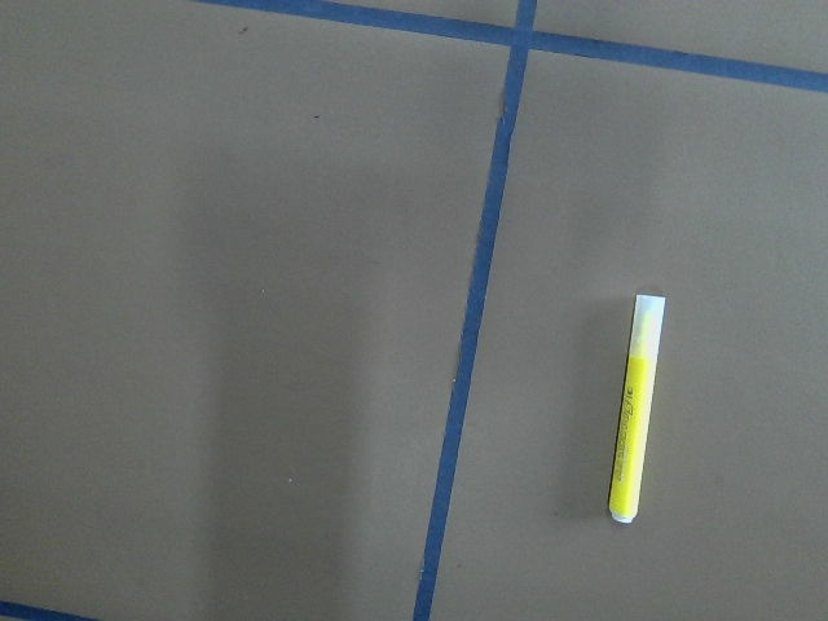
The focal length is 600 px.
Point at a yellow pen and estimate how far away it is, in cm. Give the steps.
Position in the image: (648, 316)
Opposite edges: (621, 521), (650, 295)
Apparent size = √((650 − 621)² + (521 − 295)²) = 228 px
Actual size ≈ 13.3 cm
Depth = focal length × actual size ÷ apparent size = 600 × 13.3 ÷ 228 = 35.0 cm
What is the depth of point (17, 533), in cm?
37.8
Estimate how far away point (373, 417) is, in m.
0.360
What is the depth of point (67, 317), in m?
0.366
